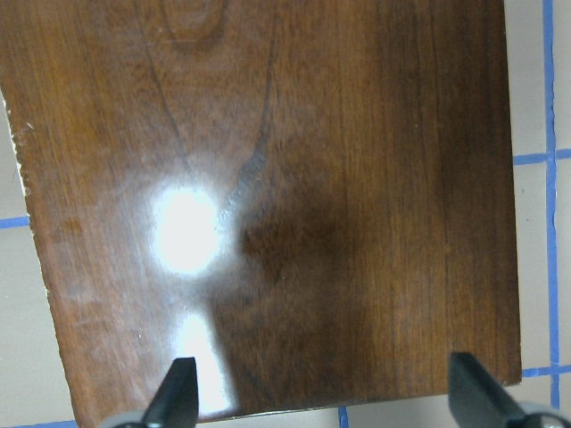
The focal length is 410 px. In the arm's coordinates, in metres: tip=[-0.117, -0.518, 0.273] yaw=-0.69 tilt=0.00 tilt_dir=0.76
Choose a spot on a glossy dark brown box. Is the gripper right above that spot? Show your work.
Glossy dark brown box: pixel (294, 178)
Where the gripper would land: (311, 307)
Error right in the image ≈ -0.007 m
Error up in the image ≈ 0.070 m
Image right, in the arm's axes = (cos(yaw), sin(yaw)) = (cos(-0.69), sin(-0.69)) = (0.771, -0.637)
Image up, in the arm's axes = (-sin(yaw), cos(yaw)) = (0.637, 0.771)
Move = error right × image right + error up × image up = -0.007 × (0.771, -0.637) + 0.070 × (0.637, 0.771) = (0.039, 0.058) m
New position = tip + move = (-0.117, -0.518) + (0.039, 0.058) = (-0.078, -0.460) m
Distance to move = √(0.039² + 0.058²) = 0.070 m
Lined up (within 0.02 m)? 0.070 ≥ 0.02, so no
